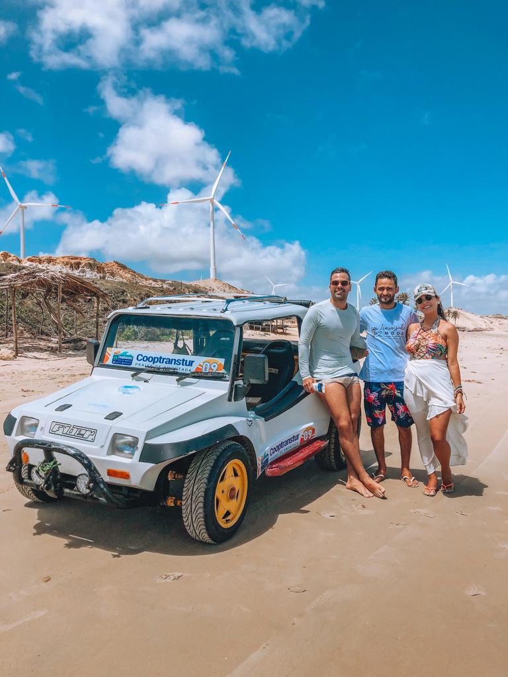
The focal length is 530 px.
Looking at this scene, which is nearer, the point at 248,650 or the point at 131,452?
the point at 248,650

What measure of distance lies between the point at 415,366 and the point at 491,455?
7.47ft

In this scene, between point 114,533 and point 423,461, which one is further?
point 423,461

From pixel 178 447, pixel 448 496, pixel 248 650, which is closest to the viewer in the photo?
pixel 248 650

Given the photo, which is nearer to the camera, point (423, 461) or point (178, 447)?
point (178, 447)

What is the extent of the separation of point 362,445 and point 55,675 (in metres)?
4.98

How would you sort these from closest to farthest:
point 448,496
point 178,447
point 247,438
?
point 178,447
point 247,438
point 448,496

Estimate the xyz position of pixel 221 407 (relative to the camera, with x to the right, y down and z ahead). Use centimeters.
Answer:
(-26, 55, 415)

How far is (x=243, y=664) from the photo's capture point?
2.62 meters

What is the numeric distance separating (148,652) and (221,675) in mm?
419

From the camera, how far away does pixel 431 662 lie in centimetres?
264

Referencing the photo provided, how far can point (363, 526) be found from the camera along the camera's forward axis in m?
4.28

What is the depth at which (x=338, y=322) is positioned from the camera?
4969 mm

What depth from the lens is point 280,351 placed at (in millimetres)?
5523

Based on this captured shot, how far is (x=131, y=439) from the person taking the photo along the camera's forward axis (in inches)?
142

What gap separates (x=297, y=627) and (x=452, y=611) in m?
0.94

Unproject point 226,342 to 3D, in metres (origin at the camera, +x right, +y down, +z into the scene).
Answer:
(-0.23, 0.03, 4.45)

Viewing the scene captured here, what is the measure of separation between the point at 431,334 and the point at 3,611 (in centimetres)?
396

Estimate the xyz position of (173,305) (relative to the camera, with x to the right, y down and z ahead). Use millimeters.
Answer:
(-790, -328, 5172)

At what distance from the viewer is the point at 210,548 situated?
3840mm

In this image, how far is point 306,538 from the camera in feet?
13.3

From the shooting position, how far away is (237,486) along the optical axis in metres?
4.08

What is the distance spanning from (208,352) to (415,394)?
1981 millimetres
